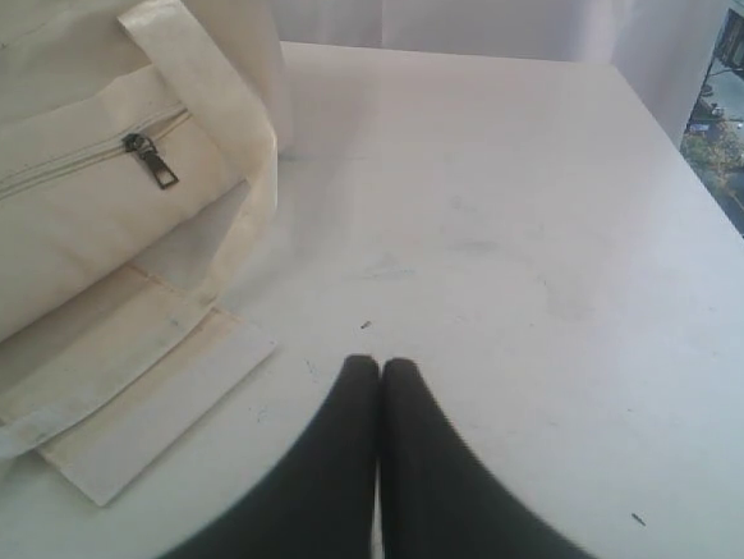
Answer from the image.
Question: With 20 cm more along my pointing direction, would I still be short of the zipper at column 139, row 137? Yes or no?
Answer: Yes

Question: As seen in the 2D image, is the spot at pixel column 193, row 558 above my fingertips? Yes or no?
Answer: No

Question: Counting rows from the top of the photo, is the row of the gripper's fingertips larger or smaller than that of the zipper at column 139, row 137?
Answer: Larger

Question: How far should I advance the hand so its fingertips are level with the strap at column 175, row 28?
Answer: Approximately 23.2 cm

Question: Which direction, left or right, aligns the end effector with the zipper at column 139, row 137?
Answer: Left

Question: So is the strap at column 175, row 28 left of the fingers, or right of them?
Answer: Left

